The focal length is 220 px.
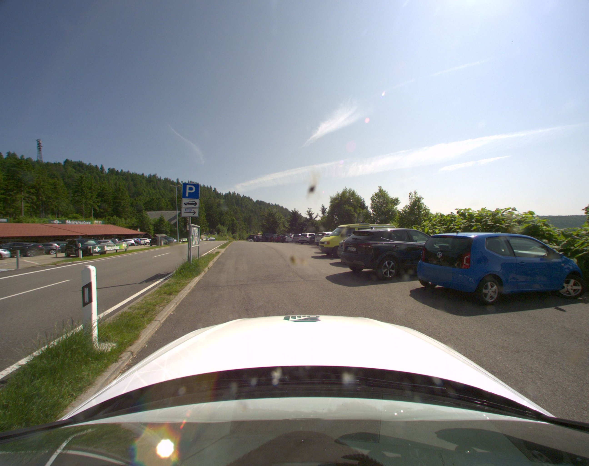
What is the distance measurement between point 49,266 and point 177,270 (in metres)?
9.50

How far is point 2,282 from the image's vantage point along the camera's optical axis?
312 inches

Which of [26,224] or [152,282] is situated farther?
[26,224]

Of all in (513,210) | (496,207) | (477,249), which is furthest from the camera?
(496,207)

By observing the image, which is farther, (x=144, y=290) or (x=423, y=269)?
(x=144, y=290)

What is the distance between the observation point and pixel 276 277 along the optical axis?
24.2 ft

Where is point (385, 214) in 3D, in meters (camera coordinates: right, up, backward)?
(12.41, 2.38, -31.36)

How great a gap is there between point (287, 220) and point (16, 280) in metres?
53.1

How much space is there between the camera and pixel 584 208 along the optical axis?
981 cm

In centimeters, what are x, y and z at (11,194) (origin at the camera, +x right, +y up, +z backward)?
(-8350, 1074, -6411)

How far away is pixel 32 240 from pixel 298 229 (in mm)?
58899

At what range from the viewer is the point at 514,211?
29.4ft

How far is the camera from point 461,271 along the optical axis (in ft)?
15.1

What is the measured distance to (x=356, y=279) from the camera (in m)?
6.82

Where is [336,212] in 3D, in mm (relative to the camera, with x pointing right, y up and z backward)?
(6109, 3063, -35176)

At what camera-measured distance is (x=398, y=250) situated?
22.7 feet

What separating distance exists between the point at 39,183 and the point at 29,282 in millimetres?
108960

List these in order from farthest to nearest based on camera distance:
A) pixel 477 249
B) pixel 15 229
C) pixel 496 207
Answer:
pixel 15 229 > pixel 496 207 > pixel 477 249

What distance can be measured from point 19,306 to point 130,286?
2.04 meters

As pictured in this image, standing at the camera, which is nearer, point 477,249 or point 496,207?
point 477,249

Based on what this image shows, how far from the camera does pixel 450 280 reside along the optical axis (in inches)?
187

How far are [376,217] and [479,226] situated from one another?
1081 inches

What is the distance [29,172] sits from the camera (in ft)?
225
